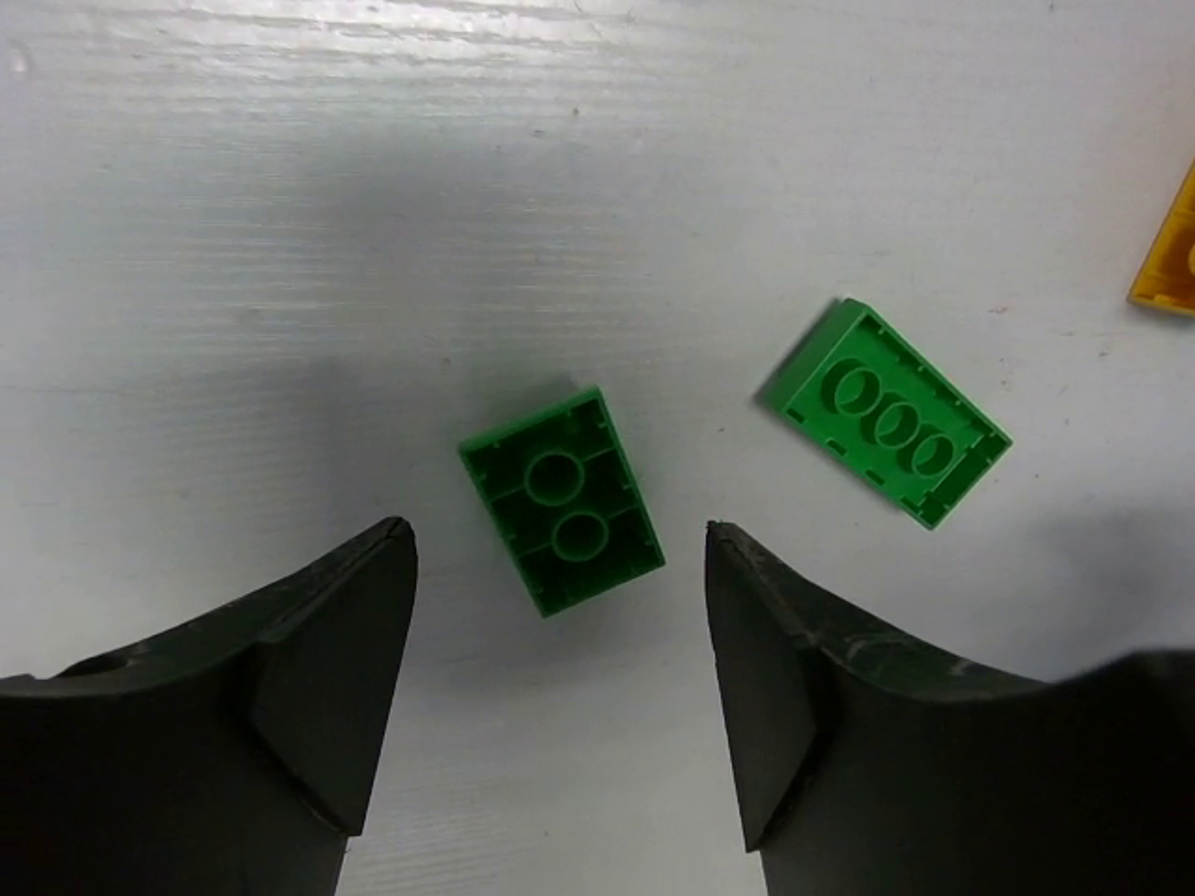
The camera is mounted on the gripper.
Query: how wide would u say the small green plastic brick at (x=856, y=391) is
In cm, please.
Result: 3.1 cm
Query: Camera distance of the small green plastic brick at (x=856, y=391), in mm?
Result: 183 mm
